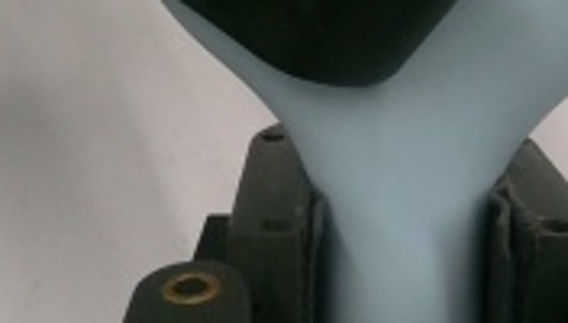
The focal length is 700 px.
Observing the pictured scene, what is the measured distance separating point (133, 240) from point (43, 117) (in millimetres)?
49

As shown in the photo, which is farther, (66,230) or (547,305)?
(66,230)

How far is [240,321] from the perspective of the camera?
0.068 m

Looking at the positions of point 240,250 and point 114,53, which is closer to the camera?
point 240,250

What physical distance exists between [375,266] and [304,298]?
0.010 meters

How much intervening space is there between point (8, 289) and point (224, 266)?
13.1cm

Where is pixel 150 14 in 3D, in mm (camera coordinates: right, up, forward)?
(-42, 47, 226)

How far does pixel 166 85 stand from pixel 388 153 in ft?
0.461

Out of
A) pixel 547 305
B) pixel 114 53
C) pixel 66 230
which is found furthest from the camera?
pixel 114 53

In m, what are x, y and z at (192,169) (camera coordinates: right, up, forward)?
(-0.026, -0.002, 0.201)

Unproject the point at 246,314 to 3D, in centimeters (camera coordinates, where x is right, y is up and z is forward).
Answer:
(-0.4, -1.5, 7.0)

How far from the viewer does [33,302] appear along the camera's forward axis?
0.187 m

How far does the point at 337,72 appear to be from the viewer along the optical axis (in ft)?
0.235

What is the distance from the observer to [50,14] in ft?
0.743

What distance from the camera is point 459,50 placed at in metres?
0.077

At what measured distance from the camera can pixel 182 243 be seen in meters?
0.192

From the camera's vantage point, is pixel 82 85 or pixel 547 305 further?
pixel 82 85

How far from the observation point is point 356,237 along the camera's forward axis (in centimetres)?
8.7

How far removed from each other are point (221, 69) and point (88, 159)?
0.047 m

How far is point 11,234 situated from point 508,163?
0.150 meters

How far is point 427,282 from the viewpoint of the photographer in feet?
0.281

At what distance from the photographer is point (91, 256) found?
19.1 cm

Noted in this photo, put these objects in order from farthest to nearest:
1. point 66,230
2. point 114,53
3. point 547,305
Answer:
point 114,53
point 66,230
point 547,305
